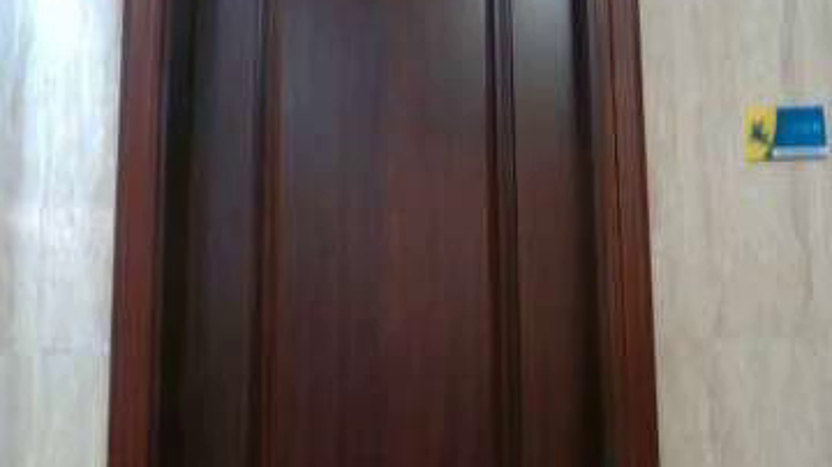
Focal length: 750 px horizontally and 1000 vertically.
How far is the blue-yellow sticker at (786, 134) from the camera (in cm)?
112.0
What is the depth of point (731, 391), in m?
1.11
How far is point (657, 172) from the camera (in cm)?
115.4
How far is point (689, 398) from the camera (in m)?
1.11
